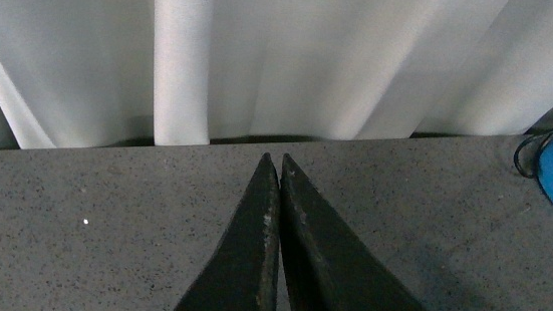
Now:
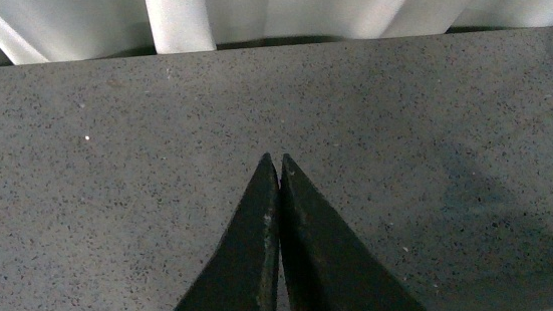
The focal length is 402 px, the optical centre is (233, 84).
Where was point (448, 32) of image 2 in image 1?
[411, 137]
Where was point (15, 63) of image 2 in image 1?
[22, 147]
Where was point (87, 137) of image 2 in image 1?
[86, 221]
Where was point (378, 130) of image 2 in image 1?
[356, 224]
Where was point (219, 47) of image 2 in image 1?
[212, 142]
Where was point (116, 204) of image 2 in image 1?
[110, 289]
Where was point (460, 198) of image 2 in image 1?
[432, 290]
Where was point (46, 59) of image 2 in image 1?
[53, 145]
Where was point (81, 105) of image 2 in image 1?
[82, 190]
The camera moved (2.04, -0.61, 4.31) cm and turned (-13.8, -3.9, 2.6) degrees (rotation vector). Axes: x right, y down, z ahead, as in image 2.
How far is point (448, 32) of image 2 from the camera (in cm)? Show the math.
Same point in image 1: (411, 137)
Lens distortion: small
Corrected for the turn = (411, 137) rotated by (13.8, 3.9, -2.6) degrees = (445, 31)
Shift in x = 445 - 448 = -3 px, too small to triangulate
Depth by eye: about 40.8 cm
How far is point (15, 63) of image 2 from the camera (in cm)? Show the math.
Same point in image 1: (22, 147)
Lens distortion: small
Corrected for the turn = (22, 147) rotated by (13.8, 3.9, -2.6) degrees = (59, 58)
Shift in x = 59 - 15 = 44 px
Pixels from centre = 59 - 233 = -174 px
Depth = (focal length * move right - pixels from centre * move ahead) / shift = (402 * 2.04 - (-174) * 4.31) / 44 = (820.08 - (-749.94)) / 44 = 1570.02 / 44 = 35.7 cm
